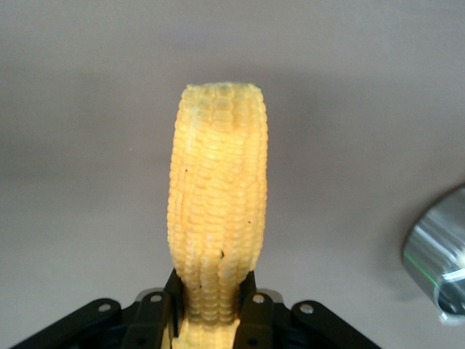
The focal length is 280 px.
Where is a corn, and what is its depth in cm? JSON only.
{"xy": [216, 200], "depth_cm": 12.1}
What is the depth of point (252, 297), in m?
0.12
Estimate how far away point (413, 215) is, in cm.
44.9
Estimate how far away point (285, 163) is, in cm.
36.5
